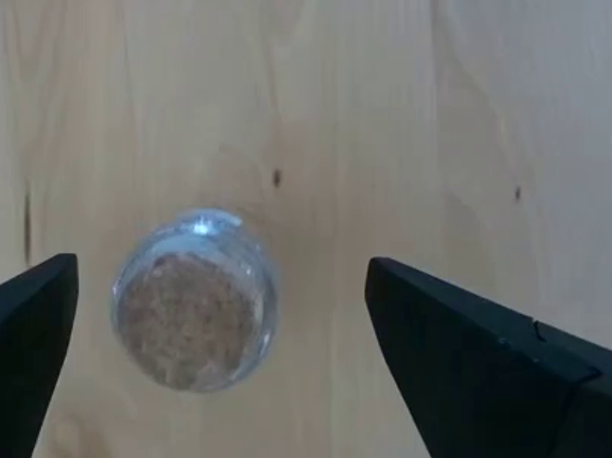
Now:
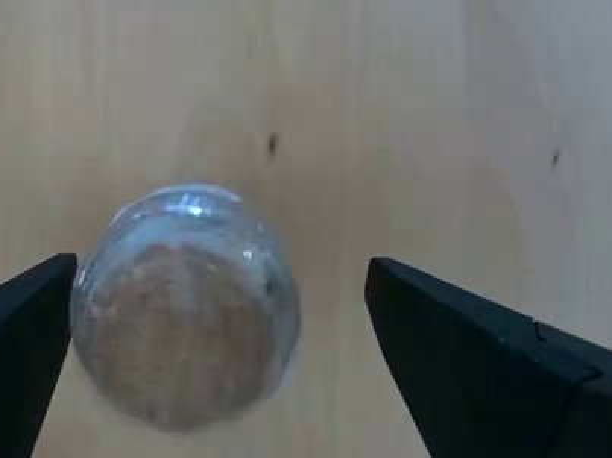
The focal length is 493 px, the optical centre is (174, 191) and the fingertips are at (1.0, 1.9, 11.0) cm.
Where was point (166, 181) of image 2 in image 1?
[190, 205]
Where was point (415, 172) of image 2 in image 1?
[396, 202]
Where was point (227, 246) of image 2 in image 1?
[222, 257]
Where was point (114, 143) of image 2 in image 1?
[150, 174]
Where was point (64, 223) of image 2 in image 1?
[109, 236]
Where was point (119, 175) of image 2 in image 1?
[154, 199]
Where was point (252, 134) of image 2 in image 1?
[261, 170]
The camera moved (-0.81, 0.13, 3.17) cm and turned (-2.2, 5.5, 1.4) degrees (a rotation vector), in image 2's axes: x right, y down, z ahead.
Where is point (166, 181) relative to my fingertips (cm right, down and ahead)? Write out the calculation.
Same point in image 1: (190, 205)
Lens distortion: small
Corrected for the turn = (190, 205) rotated by (2.2, -5.5, -1.4) degrees = (143, 186)
Shift in x = 143 - 166 = -23 px
Pixels from centre = 143 - 174 = -31 px
Depth = (focal length * move right - pixels from centre * move ahead) / shift = (493 * (-0.81) - (-31) * 3.17) / (-23) = (-399.33 - (-98.27)) / (-23) = -301.06 / (-23) = 13.1 cm
Right of the camera = (x - centre x) * depth / focal length = (166 - 174) * 13.1 / 493 = -0.2 cm
Down from the camera = (y - centre y) * depth / focal length = (181 - 191) * 13.1 / 493 = -0.3 cm
Offset = (right, down, depth) - fingertips = (-0.2, -0.3, 13.1) - (1.0, 1.9, 11.0) = (-1.2, -2.2, 2.1) cm
If I closed now, would that point be between the fingertips? no
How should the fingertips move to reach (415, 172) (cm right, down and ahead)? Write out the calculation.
Same point in image 1: (396, 202)
Lens distortion: small
Corrected for the turn = (396, 202) rotated by (2.2, -5.5, -1.4) degrees = (341, 178)
Shift in x = 341 - 415 = -74 px
Pixels from centre = 341 - 174 = 167 px
Depth = (focal length * move right - pixels from centre * move ahead) / shift = (493 * (-0.81) - 167 * 3.17) / (-74) = (-399.33 - 529.39) / (-74) = -928.72 / (-74) = 12.6 cm
Right of the camera = (x - centre x) * depth / focal length = (415 - 174) * 12.6 / 493 = 6.2 cm
Down from the camera = (y - centre y) * depth / focal length = (172 - 191) * 12.6 / 493 = -0.5 cm
Offset = (right, down, depth) - fingertips = (6.2, -0.5, 12.6) - (1.0, 1.9, 11.0) = (5.2, -2.4, 1.6) cm
If I closed now, would that point be between the fingertips? no
